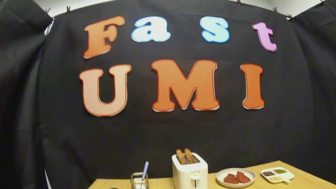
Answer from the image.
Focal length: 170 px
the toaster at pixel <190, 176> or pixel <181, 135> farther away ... pixel <181, 135>
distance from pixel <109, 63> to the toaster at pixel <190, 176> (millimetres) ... 761
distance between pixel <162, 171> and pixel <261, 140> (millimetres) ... 634
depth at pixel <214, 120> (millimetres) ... 852
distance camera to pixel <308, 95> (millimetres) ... 973
